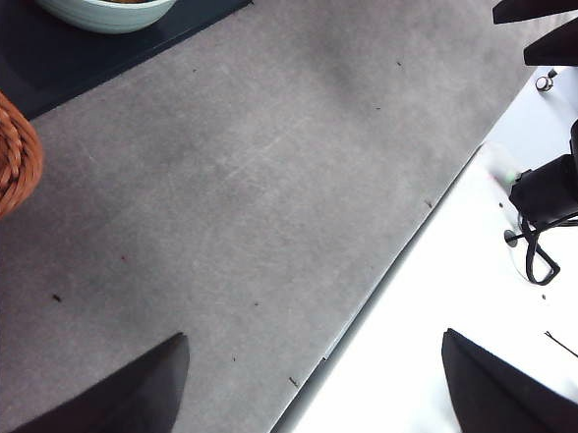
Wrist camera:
The plate at [118, 16] is located 26.5 centimetres from the end effector's fingertips.
